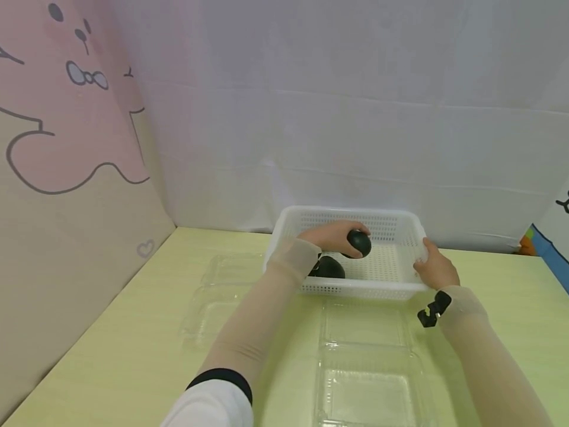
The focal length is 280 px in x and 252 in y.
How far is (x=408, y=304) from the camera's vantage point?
0.564 m

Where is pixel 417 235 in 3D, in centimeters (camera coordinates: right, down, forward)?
(29.9, 5.6, 60.5)

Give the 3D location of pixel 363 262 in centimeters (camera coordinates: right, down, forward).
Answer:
(19.7, 13.6, 68.4)

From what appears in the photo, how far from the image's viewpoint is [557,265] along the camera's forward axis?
58.5 cm

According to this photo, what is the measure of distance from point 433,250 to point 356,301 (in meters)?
0.199

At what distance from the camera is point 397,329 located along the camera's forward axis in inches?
20.90

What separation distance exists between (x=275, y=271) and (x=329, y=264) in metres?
0.215

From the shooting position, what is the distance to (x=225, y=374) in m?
0.335

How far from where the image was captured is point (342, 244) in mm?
496

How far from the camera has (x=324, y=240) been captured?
1.544 ft

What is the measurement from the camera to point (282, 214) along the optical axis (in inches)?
27.88

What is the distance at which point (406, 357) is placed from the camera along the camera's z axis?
0.487m

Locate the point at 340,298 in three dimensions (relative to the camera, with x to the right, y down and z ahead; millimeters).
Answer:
(120, 201, 591)

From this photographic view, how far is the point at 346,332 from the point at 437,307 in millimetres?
184

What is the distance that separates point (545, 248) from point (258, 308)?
712 millimetres

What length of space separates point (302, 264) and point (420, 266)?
24.8 centimetres

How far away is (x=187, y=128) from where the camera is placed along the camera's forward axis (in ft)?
2.263
